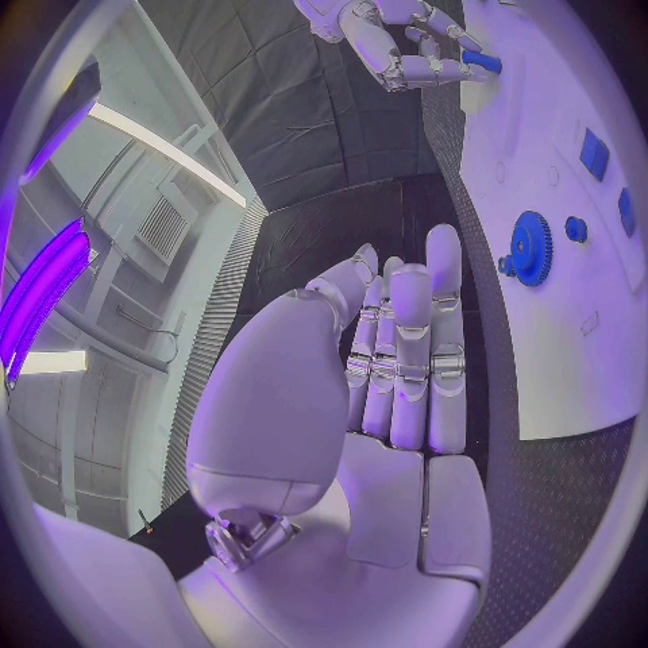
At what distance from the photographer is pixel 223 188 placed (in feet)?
4.519

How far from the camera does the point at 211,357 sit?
1.031 metres

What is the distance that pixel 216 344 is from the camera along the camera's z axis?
3.438ft

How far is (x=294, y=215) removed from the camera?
46.77 inches

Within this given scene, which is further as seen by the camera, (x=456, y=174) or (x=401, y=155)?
(x=401, y=155)

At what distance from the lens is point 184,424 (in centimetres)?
92.1

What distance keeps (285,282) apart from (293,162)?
662 mm

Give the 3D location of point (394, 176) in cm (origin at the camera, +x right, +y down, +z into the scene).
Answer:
(43.0, -75.2, 95.7)

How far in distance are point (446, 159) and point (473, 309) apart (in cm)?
50.6

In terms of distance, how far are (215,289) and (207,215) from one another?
1368 mm

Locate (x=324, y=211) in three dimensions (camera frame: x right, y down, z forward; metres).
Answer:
(-0.012, -0.584, 1.080)

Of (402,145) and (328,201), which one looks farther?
(328,201)

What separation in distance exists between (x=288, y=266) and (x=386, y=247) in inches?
21.76

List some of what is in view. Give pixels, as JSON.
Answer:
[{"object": "gear", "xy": [529, 249]}]

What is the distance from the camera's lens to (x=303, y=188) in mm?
1153

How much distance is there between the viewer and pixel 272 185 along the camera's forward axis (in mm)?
1157

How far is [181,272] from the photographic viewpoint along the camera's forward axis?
1.645m

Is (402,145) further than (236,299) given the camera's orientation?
No
